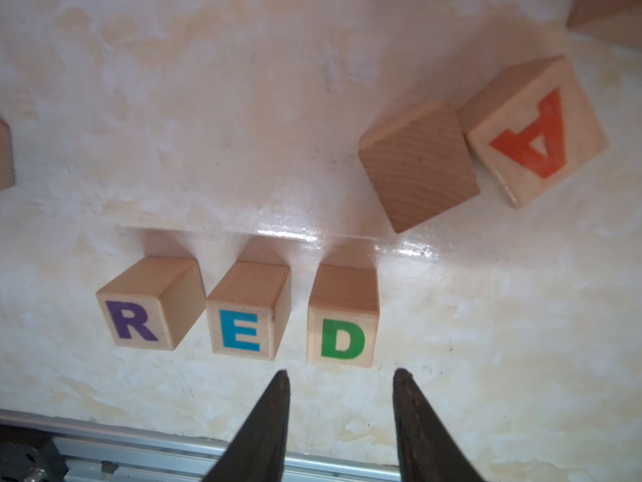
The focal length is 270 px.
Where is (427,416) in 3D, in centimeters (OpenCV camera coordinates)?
(2.9, 4.3, 7.1)

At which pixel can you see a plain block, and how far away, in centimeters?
[418, 166], 8.0 centimeters

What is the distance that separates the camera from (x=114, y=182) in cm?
13.2

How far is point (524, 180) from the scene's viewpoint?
0.255ft

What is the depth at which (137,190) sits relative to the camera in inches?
5.19

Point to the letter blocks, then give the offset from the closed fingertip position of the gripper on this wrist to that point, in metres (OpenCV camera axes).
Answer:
(239,321), offset (-0.041, -0.017, 0.021)

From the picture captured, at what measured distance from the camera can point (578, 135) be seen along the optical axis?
71mm

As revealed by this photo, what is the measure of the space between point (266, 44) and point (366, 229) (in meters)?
0.079

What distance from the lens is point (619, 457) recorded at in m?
0.162

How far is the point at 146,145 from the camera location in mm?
122

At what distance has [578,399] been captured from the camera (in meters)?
0.148

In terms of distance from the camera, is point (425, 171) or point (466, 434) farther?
point (466, 434)

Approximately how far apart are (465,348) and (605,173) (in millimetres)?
97

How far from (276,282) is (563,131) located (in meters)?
0.115

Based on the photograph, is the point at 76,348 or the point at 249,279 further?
the point at 76,348

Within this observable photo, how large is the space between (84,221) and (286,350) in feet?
0.399

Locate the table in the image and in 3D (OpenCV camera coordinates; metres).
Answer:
(534,334), at (0.111, 0.045, 0.134)

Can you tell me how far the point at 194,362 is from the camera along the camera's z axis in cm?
17.6

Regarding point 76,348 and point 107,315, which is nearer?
point 107,315

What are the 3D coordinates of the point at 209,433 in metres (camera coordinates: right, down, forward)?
(-0.081, 0.130, 0.206)
